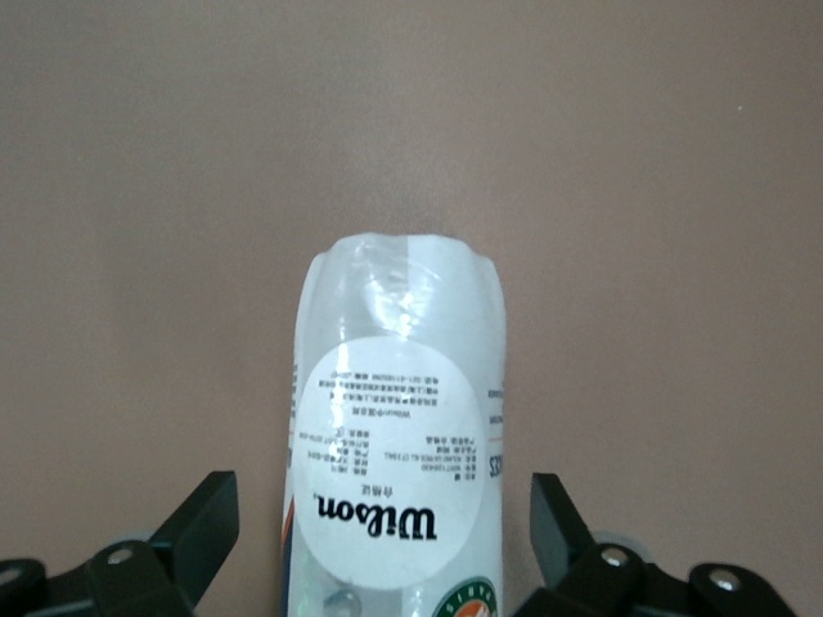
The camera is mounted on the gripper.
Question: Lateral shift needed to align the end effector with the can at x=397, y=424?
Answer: Right 5 millimeters.

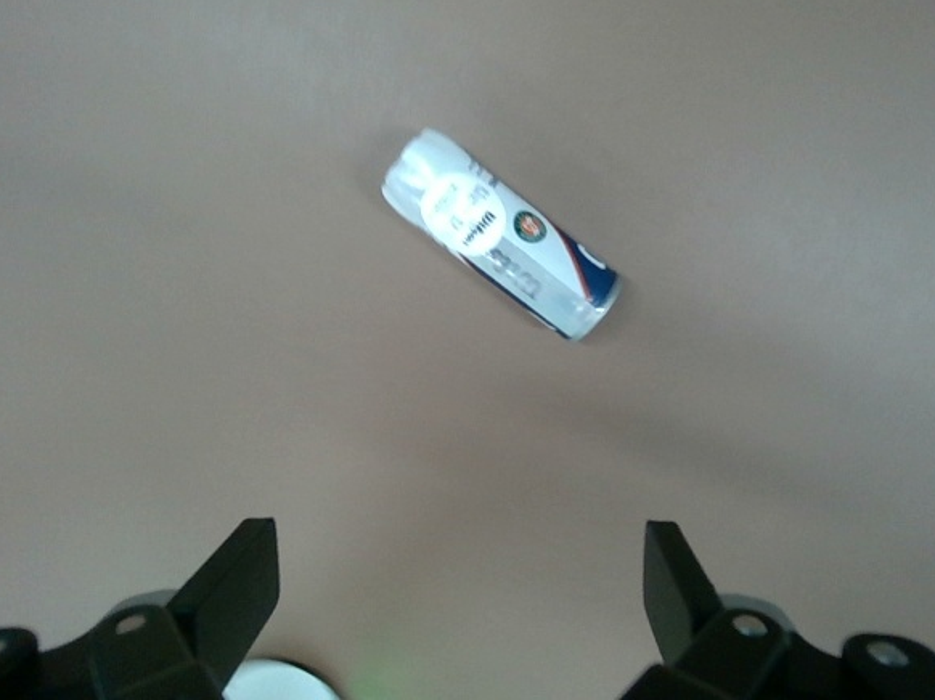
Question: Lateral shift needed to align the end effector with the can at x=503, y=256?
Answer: Right 13 millimeters.

